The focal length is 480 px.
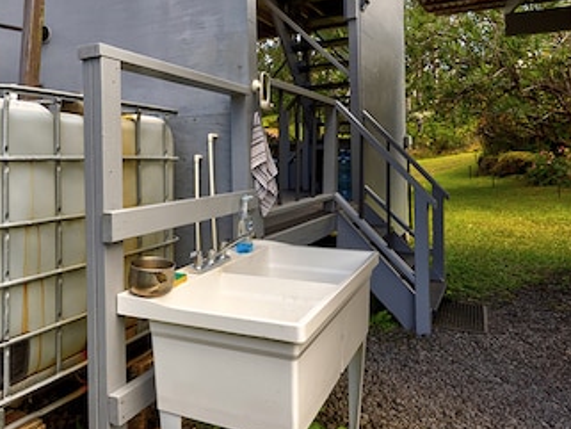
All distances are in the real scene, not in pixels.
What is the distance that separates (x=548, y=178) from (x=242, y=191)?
11232 mm

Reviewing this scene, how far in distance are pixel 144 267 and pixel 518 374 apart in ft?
8.18

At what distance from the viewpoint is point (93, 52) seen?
58.1 inches

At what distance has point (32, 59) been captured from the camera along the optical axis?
235 cm

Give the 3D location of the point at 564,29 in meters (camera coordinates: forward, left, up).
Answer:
(5.15, -2.80, 1.92)

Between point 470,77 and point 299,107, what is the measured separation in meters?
6.30

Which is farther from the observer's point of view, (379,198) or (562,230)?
(562,230)

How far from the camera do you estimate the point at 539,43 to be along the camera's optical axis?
1011 centimetres

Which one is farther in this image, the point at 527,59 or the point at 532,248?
the point at 527,59

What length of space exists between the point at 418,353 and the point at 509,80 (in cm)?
842

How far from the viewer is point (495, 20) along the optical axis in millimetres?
10343

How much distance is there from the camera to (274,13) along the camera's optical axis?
504 centimetres

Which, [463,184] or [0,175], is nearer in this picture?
[0,175]

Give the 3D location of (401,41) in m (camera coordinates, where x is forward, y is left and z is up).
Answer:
(6.42, -1.49, 2.32)

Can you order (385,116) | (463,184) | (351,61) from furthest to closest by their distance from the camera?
1. (463,184)
2. (385,116)
3. (351,61)

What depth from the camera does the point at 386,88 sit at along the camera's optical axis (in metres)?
5.80

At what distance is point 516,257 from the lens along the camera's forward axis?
6.02 m

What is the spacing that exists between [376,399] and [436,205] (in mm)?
1700

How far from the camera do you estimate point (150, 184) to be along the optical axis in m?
2.37

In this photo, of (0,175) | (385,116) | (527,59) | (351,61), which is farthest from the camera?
(527,59)

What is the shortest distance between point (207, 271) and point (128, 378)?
2.23ft

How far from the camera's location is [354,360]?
2.37 metres

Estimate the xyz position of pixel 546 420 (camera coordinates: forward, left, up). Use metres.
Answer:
(2.70, -1.25, -0.99)
